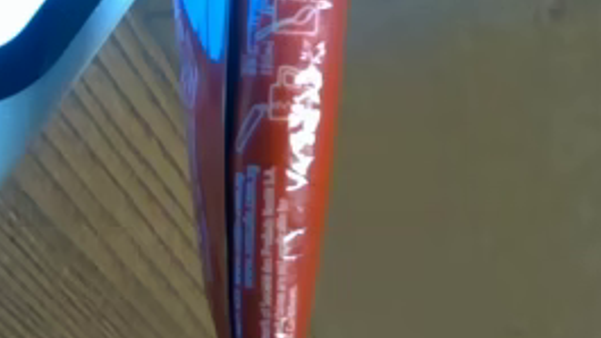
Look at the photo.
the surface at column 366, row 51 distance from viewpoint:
8.9 inches
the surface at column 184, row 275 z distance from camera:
9.6 inches
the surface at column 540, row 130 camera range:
9.0 inches
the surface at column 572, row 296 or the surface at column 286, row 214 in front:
the surface at column 286, row 214
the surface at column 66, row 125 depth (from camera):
7.6 inches
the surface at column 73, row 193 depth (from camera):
7.7 inches
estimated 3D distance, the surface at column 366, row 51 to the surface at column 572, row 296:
5.2 inches
